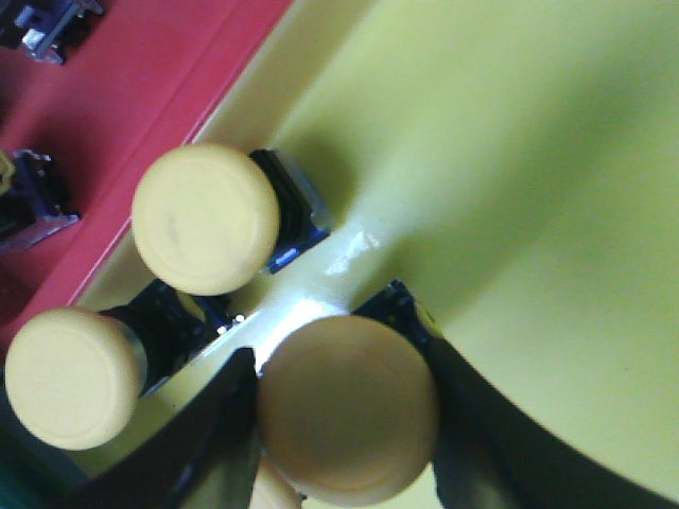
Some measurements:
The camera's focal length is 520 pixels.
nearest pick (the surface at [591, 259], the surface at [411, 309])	the surface at [411, 309]
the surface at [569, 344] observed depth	7.3 inches
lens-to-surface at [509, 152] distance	7.3 inches
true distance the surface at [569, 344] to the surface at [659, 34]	4.3 inches
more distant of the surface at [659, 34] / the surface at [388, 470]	the surface at [659, 34]
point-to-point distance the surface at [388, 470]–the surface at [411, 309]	2.6 inches
